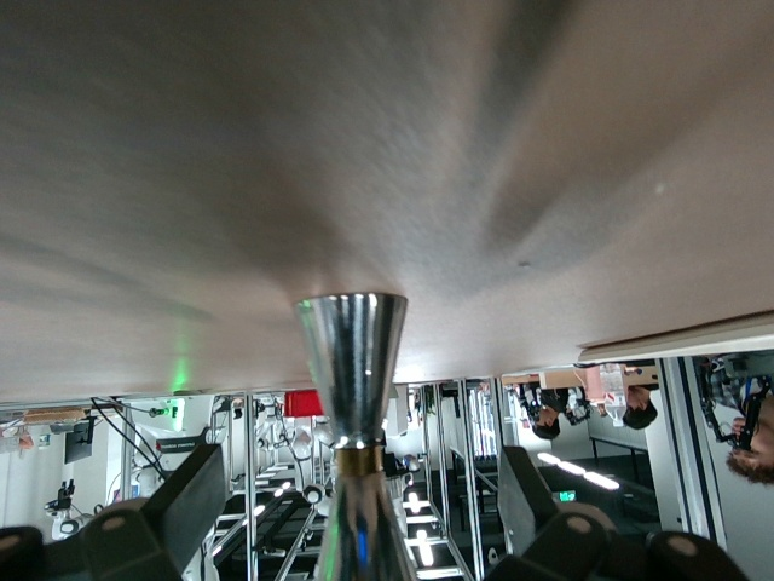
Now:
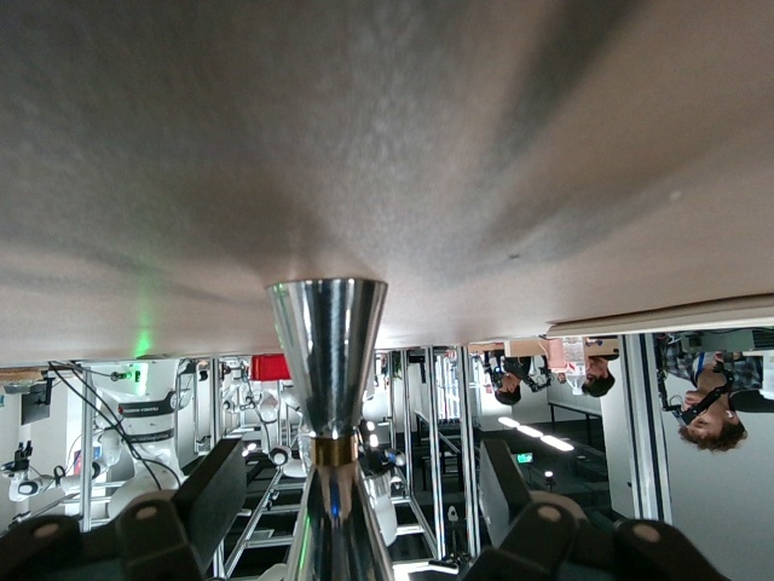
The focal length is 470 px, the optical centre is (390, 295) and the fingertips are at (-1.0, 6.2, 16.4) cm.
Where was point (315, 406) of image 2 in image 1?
[339, 416]
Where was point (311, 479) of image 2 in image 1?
[338, 494]
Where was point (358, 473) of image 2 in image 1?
[383, 485]
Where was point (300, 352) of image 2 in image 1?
[326, 366]
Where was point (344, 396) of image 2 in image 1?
[367, 407]
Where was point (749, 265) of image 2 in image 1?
[765, 271]
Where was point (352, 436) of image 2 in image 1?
[376, 447]
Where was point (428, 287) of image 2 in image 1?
[447, 303]
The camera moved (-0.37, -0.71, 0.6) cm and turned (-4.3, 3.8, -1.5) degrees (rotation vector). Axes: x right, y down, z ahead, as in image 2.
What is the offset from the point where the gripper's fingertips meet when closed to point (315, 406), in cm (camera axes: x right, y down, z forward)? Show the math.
Same point in image 1: (339, 416)
Lens distortion: small
Corrected for the turn = (339, 416) rotated by (4.3, -3.8, 1.5) degrees = (306, 378)
Shift in y = 378 − 406 = -28 px
Pixels from centre = 378 − 295 = 83 px
Depth = (focal length × move down − pixels from centre × move ahead) / shift = (470 × (-0.71) − 83 × 0.6) / (-28) = (-333.7 − 49.8) / (-28) = -383.5 / (-28) = 13.7 cm
Right of the camera = (x − centre x) × depth / focal length = (315 − 390) × 13.7 / 470 = -2.2 cm
Down from the camera = (y − centre y) × depth / focal length = (406 − 295) × 13.7 / 470 = 3.2 cm
From the fingertips = (right, down, depth) − fingertips = (-2.2, 3.2, 13.7) − (-1.0, 6.2, 16.4) = (-1.2, -3.0, -2.7) cm
Between the fingers? no
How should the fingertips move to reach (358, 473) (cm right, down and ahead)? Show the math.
Same point in image 1: (383, 485)
Lens distortion: small
Corrected for the turn = (383, 485) rotated by (4.3, -3.8, 1.5) degrees = (348, 445)
Shift in y = 445 − 473 = -28 px
Pixels from centre = 445 − 295 = 150 px
Depth = (focal length × move down − pixels from centre × move ahead) / shift = (470 × (-0.71) − 150 × 0.6) / (-28) = (-333.7 − 90) / (-28) = -423.7 / (-28) = 15.1 cm
Right of the camera = (x − centre x) × depth / focal length = (358 − 390) × 15.1 / 470 = -1.0 cm
Down from the camera = (y − centre y) × depth / focal length = (473 − 295) × 15.1 / 470 = 5.7 cm
From the fingertips = (right, down, depth) − fingertips = (-1.0, 5.7, 15.1) − (-1.0, 6.2, 16.4) = (0.0, -0.5, -1.3) cm
Between the fingers? yes
